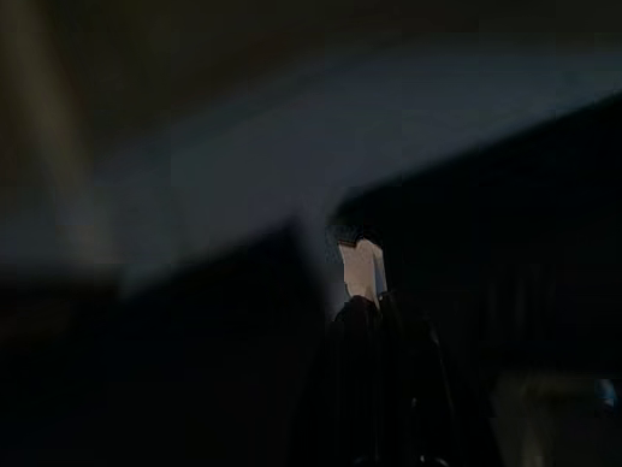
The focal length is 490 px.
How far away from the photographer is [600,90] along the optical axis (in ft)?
2.091

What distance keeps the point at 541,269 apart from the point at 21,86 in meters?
0.870

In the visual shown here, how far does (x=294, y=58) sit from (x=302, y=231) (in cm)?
27.7

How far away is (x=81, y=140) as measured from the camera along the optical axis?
0.811m

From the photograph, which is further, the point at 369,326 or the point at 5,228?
the point at 5,228

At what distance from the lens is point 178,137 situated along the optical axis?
78.1 centimetres

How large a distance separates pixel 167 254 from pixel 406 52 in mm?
474

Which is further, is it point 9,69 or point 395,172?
point 9,69

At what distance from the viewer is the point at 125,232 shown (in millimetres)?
780

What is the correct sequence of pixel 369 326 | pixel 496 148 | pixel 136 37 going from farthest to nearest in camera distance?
1. pixel 136 37
2. pixel 496 148
3. pixel 369 326

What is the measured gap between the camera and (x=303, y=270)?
69.1 centimetres

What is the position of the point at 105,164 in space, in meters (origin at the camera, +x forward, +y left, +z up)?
(0.799, 0.332, 0.112)

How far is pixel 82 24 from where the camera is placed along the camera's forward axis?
0.820m

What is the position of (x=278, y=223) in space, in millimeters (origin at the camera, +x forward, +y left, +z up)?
(719, 47, 15)

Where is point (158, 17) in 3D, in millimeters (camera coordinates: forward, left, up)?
(800, 246, 349)

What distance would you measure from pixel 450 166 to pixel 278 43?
33.5 centimetres

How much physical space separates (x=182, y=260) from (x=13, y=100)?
416mm

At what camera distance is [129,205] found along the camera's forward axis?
0.784 m

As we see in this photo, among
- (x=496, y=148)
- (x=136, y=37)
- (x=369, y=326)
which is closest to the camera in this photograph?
(x=369, y=326)

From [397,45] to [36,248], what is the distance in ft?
2.169

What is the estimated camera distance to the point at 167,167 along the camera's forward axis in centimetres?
77.8

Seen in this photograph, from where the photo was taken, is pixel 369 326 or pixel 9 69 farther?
pixel 9 69

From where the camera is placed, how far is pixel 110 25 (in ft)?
2.662
